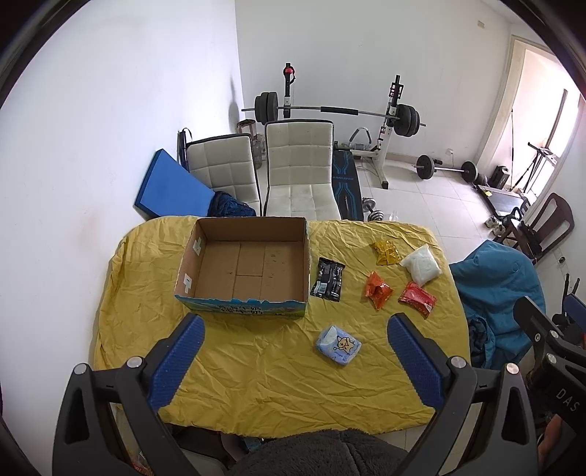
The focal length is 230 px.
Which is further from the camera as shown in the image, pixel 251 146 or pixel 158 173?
pixel 251 146

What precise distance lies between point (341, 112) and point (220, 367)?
192.0cm

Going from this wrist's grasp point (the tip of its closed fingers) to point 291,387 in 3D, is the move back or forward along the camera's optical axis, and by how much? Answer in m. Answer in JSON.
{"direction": "forward", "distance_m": 0.327}

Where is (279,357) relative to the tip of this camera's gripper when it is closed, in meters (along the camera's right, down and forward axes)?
(-0.034, 0.230, 0.369)

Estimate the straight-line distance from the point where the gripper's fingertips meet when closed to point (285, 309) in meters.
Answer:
0.40

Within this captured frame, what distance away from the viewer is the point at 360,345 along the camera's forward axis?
49.2 cm

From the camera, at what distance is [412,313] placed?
1.800 ft

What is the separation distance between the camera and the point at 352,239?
27.61 inches

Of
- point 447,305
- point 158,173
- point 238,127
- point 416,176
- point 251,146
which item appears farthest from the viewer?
point 416,176

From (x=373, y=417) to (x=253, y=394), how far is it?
295mm

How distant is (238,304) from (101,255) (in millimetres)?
529

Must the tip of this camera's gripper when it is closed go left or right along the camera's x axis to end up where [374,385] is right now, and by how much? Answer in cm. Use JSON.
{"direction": "right", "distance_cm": 19.6}

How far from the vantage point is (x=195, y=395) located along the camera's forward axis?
0.43m

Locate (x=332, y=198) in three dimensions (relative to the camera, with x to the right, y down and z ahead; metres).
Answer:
(0.218, -0.290, 1.260)

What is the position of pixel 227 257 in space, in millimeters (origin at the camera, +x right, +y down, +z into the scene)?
(-200, 25, 661)

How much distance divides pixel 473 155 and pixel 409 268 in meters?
2.70

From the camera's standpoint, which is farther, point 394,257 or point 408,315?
point 394,257

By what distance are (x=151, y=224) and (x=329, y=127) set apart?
99.3 centimetres

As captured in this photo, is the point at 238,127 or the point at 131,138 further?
the point at 238,127

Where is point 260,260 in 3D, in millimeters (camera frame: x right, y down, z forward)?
(-97, 34, 656)

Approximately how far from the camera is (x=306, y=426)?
1.320 feet

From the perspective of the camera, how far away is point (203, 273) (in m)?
0.63

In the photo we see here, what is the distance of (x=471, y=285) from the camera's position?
2.129 ft

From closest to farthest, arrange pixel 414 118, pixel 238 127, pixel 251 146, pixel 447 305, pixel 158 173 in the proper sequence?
pixel 447 305 → pixel 158 173 → pixel 251 146 → pixel 414 118 → pixel 238 127

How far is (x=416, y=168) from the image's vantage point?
6.996 feet

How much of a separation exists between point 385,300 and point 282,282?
0.956 feet

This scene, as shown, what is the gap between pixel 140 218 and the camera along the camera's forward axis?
750mm
